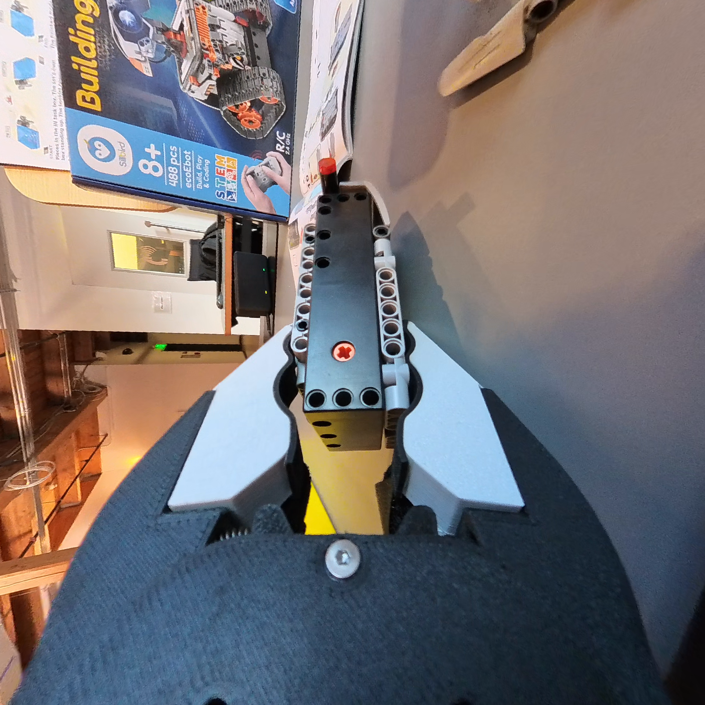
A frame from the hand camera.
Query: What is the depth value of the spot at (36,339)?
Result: Maybe 4476 mm.
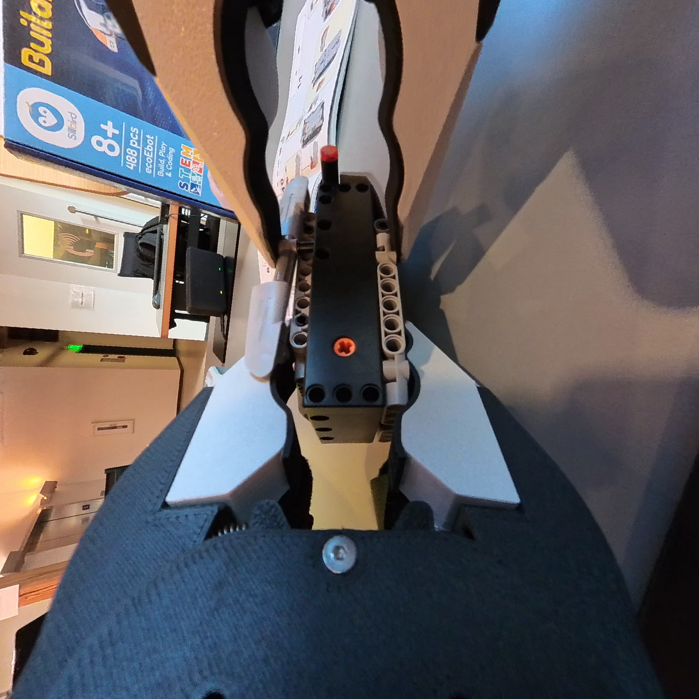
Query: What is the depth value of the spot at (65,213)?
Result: Maybe 3266 mm.
